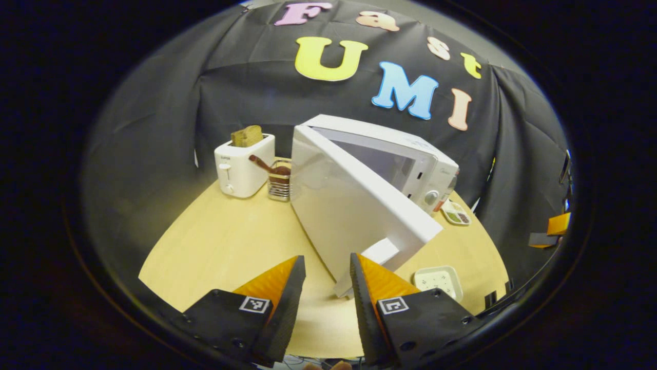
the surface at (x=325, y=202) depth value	10.9 inches.
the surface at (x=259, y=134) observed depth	20.8 inches.
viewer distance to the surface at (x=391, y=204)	6.1 inches.
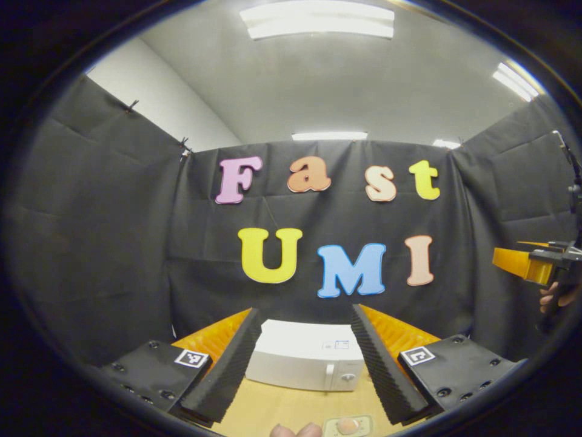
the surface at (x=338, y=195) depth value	41.3 inches.
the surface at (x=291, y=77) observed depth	72.5 inches.
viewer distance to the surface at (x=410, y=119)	85.4 inches.
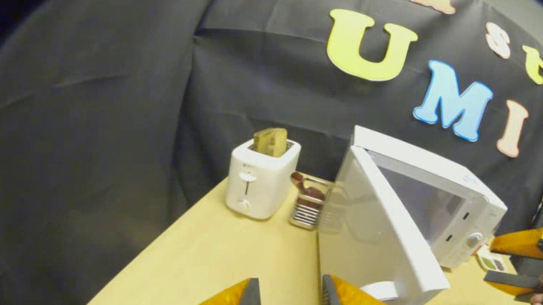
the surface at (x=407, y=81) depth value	30.1 inches.
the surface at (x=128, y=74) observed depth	21.5 inches.
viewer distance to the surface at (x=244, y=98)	34.1 inches.
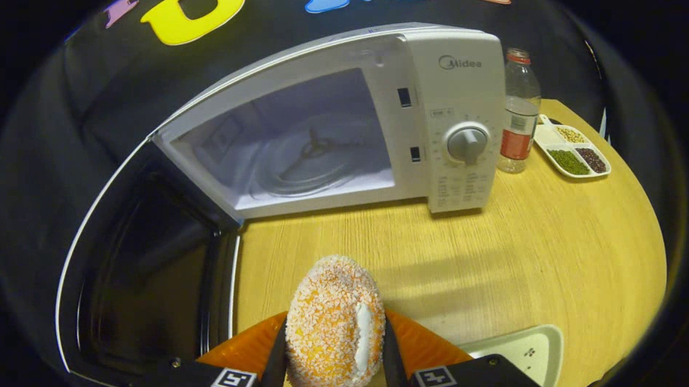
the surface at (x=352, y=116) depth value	17.5 inches.
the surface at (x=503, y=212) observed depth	10.4 inches.
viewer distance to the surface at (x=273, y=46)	16.2 inches.
